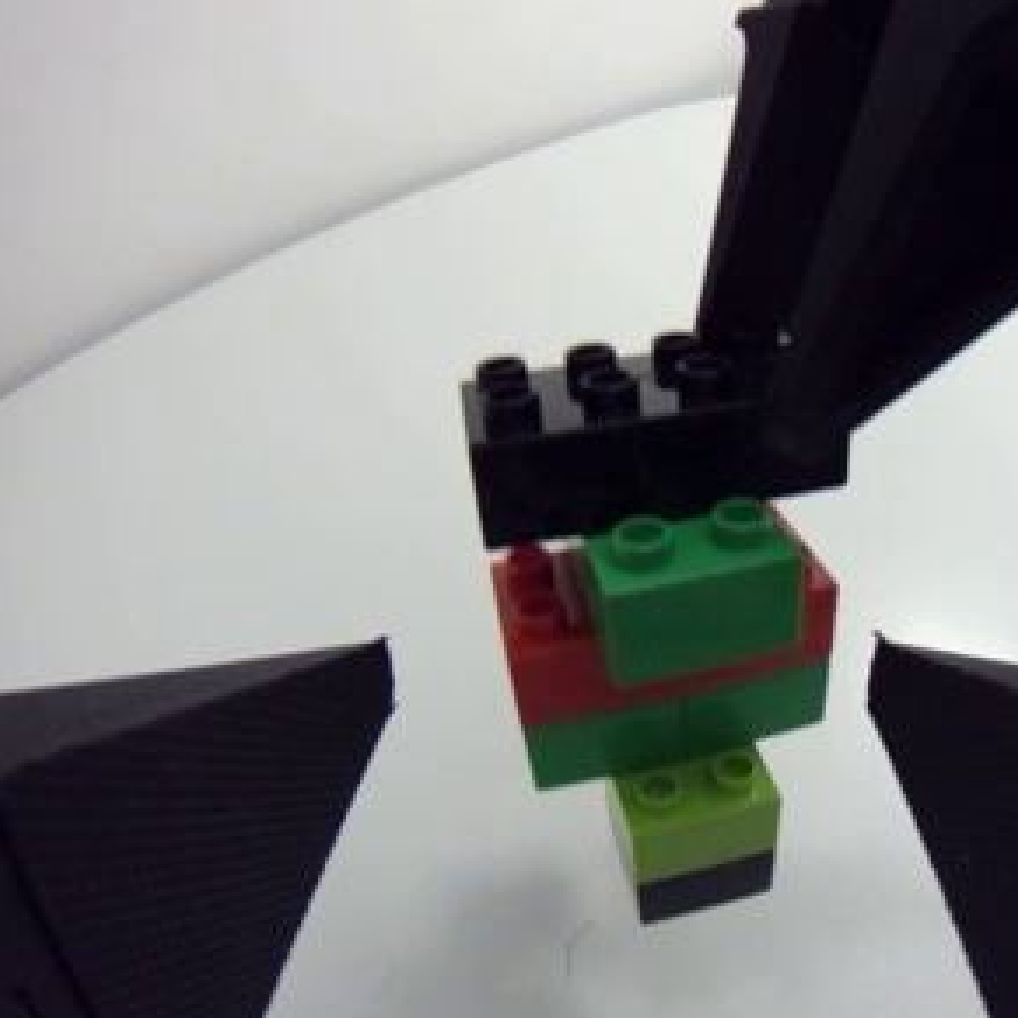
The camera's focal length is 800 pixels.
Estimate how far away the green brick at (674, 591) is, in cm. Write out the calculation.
True size ≈ 3.3 cm
Edges: (591, 609), (803, 565)
Size in the image = sqrt((803 - 591)^2 + (609 - 565)^2) = 217 px
Depth = focal length * true size / size in the image = 800 * 3.3 / 217 = 12.2 cm
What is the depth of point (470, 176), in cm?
69.4
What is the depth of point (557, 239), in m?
0.58
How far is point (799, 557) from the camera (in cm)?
11.8
